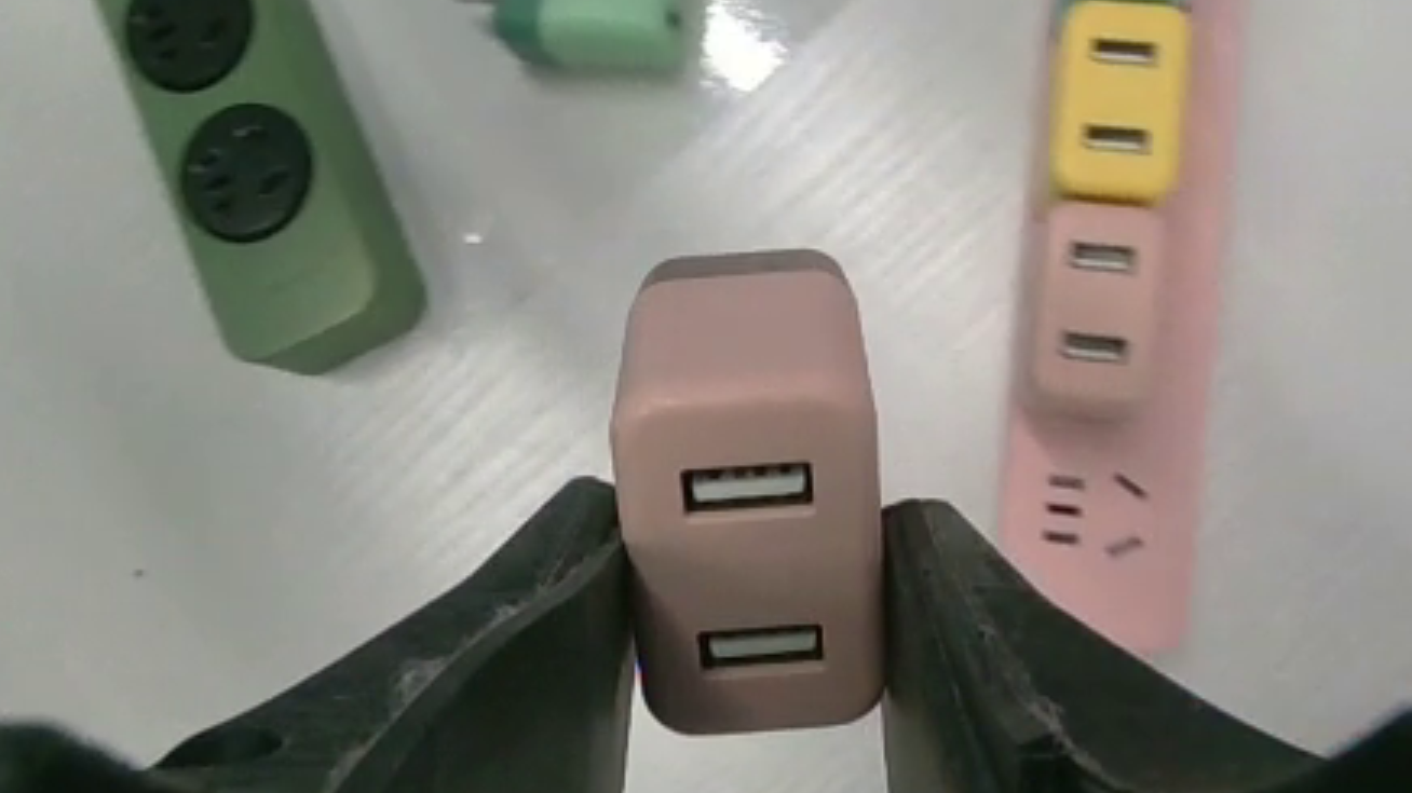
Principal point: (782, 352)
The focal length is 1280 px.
Tell me the coordinates of the yellow plug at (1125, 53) in the camera's frame of reference, where the axes are x right, y down, z forward, in metres. Answer: [0.069, -0.060, 0.255]
Determine the vector, in metres, from the camera's origin to the pink power strip, with components along x right, y down, z forward. Answer: [0.073, 0.032, 0.291]
